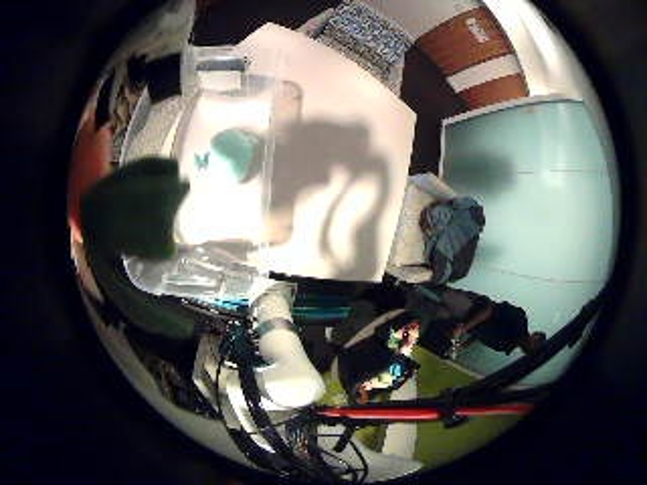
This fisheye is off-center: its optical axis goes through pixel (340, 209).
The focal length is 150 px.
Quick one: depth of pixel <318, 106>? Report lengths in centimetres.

42.4

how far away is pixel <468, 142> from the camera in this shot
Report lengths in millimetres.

1857

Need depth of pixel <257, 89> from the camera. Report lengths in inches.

10.4

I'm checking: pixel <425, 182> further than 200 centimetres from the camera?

No.

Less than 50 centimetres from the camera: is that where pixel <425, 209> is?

No.

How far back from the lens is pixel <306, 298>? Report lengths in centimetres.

45.9

